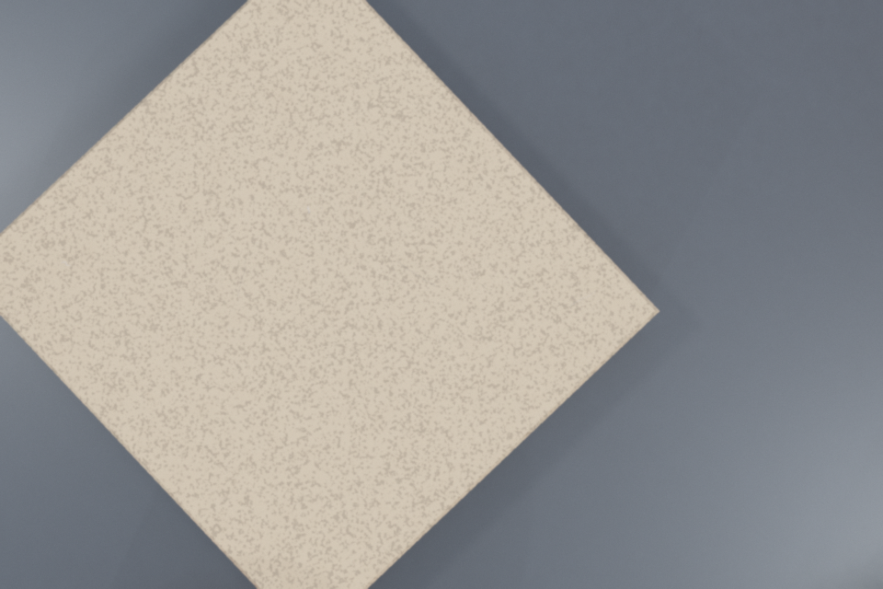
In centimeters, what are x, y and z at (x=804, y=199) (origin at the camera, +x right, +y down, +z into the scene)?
(8.8, -2.3, 29.1)

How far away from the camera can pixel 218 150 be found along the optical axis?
10.57 inches

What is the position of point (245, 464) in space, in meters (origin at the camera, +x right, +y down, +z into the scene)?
(-0.044, 0.038, 0.267)

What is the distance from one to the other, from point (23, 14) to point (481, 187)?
0.121 metres

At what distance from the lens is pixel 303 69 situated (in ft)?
0.882

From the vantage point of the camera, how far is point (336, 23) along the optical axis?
269 mm

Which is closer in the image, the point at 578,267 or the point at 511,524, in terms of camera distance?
the point at 578,267

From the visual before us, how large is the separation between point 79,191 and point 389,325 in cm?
7.6

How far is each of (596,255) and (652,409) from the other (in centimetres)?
4.6

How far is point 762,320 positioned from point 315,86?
0.121 m

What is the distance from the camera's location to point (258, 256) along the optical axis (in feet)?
0.880

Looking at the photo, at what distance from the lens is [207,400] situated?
0.878 feet

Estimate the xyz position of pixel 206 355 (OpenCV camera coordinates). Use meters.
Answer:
(-0.053, 0.014, 0.268)

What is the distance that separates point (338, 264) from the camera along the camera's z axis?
0.268 metres

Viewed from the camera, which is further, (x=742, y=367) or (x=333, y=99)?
(x=742, y=367)

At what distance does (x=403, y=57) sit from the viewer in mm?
269

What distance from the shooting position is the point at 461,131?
269 mm

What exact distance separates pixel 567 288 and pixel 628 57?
0.063 m

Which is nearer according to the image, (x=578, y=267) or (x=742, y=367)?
(x=578, y=267)

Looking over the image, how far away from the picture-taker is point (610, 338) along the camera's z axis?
268 mm

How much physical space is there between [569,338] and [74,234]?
4.46 inches
